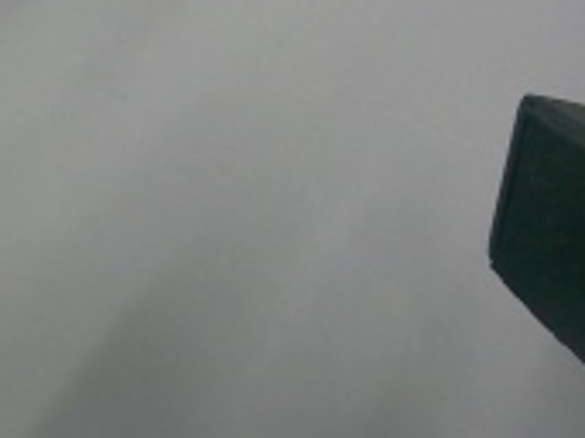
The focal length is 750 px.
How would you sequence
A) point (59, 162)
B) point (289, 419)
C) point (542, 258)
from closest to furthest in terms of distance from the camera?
point (542, 258), point (289, 419), point (59, 162)

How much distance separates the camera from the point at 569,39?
175 millimetres

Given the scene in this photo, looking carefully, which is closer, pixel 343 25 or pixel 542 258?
pixel 542 258

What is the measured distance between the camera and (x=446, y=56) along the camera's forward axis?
170 mm

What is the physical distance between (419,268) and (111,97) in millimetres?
73

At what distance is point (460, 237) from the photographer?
5.79 inches

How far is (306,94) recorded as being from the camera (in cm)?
16.2

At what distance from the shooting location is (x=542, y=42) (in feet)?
0.57

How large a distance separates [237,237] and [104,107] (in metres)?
0.04

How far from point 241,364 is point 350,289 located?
24mm

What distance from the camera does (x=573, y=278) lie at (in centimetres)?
9.0

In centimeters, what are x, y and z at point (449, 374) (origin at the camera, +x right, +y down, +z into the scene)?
(2.5, 2.5, 13.3)

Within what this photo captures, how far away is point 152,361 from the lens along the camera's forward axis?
0.425ft

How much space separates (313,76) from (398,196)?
34 millimetres

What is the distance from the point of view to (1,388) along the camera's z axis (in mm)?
124

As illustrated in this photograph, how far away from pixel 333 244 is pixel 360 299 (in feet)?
0.04

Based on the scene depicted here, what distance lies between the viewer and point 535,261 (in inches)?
3.75

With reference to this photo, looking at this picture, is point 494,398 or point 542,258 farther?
point 494,398

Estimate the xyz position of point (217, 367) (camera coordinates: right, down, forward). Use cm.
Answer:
(-1.3, 2.5, 13.0)

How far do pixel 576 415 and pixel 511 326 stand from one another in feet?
0.05

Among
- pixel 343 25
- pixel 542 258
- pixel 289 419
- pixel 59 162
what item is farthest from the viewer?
pixel 343 25

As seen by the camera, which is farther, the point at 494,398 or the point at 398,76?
the point at 398,76

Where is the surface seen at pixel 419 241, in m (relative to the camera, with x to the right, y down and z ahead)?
(0.022, 0.004, 0.146)
